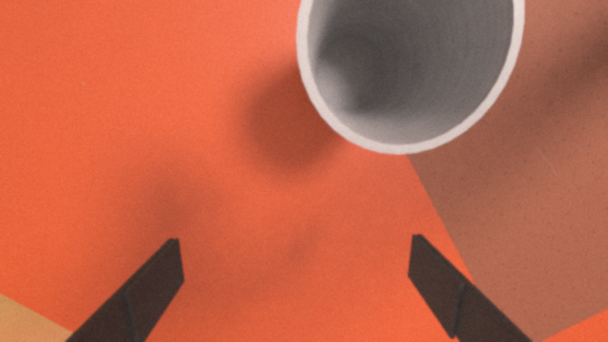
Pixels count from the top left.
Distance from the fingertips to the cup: 105 mm.
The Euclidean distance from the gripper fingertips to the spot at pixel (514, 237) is 195 mm.
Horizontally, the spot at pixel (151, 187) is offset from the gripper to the left.
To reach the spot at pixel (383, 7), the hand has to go right.
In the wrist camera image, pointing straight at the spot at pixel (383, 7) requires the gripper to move up.
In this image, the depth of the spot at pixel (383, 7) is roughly 105 mm.
